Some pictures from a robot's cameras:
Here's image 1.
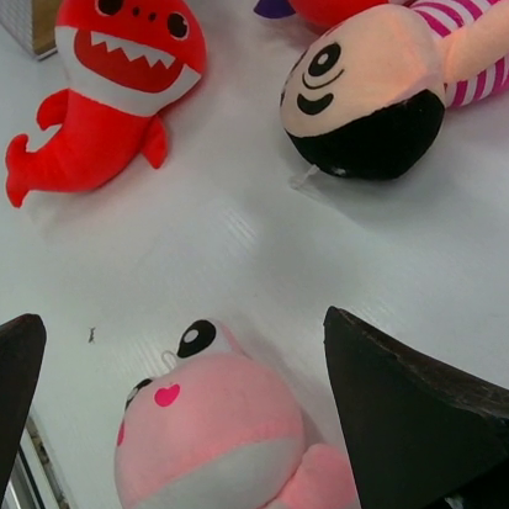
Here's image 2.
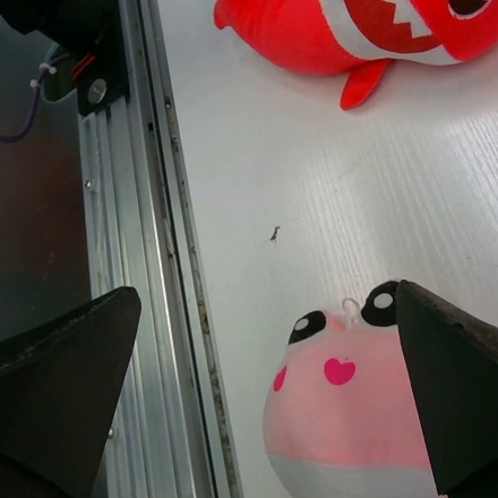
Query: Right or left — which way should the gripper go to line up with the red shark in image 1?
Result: left
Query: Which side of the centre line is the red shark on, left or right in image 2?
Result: right
